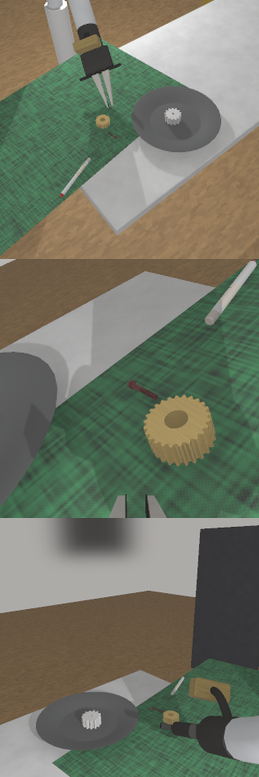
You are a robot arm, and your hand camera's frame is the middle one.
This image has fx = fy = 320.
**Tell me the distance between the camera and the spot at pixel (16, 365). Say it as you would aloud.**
thirty centimetres

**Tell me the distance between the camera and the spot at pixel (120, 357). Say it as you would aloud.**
twenty-eight centimetres

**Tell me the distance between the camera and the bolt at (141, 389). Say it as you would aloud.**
twenty-three centimetres

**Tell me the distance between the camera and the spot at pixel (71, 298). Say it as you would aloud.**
two hundred twenty-nine centimetres

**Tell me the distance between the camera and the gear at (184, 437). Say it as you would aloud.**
seventeen centimetres

